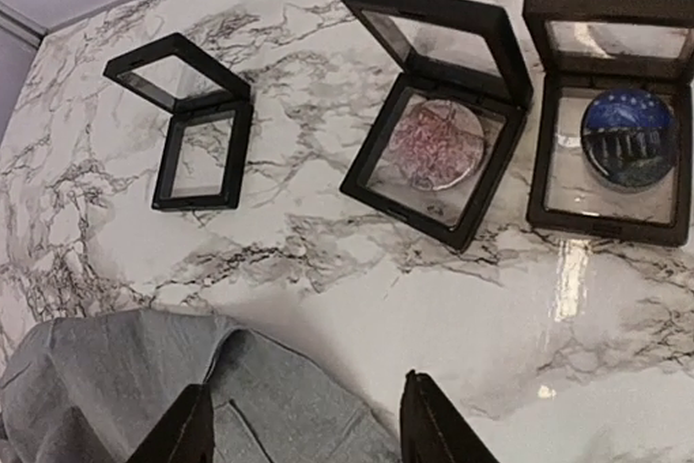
In standard image coordinates, is the x value of the cloth seen at (87, 384) greater than half the image width?
no
To tow the blue disc toward the nearer side edge of the picture, do you pull it left?
no
